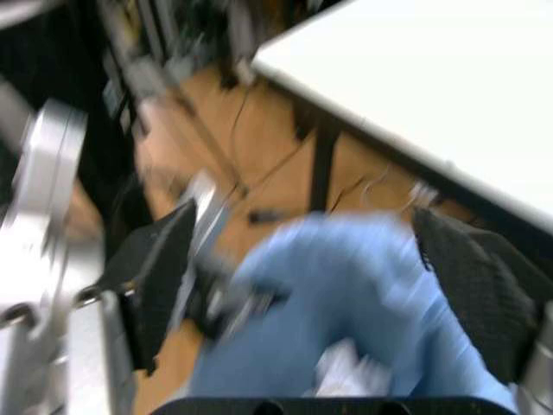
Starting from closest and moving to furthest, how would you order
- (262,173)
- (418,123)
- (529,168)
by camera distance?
(529,168) < (418,123) < (262,173)

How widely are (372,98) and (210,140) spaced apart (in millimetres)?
1638

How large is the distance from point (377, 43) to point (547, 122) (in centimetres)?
23.1

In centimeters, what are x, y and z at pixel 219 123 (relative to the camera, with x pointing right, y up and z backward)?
(-38.4, 44.8, -198.7)

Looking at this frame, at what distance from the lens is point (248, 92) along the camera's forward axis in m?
2.189

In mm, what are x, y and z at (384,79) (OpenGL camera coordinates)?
(143, 122, -356)

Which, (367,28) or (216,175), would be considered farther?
(216,175)

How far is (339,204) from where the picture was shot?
1.358m

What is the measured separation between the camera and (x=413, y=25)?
0.435m

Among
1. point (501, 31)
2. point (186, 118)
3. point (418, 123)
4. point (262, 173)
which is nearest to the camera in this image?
point (418, 123)

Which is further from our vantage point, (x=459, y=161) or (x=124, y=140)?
(x=124, y=140)

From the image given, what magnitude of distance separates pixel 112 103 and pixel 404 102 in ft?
2.496

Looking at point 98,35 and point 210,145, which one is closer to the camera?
point 98,35

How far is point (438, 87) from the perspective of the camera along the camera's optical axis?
1.059ft

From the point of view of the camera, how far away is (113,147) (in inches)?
31.10

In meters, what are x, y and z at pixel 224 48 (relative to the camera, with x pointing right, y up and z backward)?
(-0.388, 0.944, -2.217)

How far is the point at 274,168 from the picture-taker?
1.605 meters

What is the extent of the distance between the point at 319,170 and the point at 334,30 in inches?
8.02

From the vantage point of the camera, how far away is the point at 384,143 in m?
0.319

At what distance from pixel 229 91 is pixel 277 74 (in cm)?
192.3

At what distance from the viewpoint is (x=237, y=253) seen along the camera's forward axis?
1287 millimetres

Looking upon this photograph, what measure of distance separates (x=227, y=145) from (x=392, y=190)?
1020 millimetres

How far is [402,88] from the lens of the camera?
0.336m
